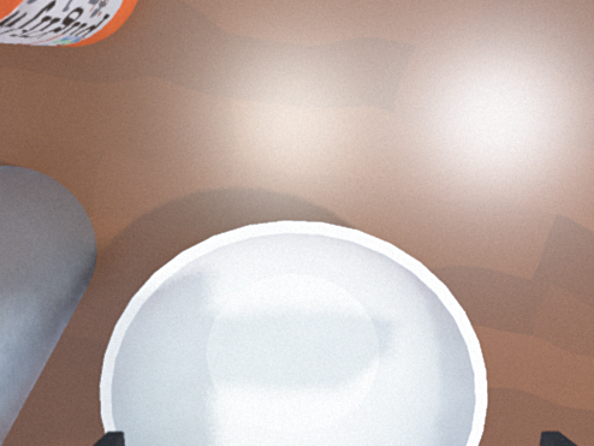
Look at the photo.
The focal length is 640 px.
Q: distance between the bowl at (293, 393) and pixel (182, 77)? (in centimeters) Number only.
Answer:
10.8
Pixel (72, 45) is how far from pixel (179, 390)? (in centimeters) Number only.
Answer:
10.9
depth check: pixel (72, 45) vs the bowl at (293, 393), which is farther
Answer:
bowl at (293, 393)
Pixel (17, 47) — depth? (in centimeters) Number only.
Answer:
19.0
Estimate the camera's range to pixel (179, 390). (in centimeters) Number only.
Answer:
20.4
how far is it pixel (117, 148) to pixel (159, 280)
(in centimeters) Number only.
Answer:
5.2
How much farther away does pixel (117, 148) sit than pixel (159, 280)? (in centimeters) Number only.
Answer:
2.9
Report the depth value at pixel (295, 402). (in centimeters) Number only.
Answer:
21.4
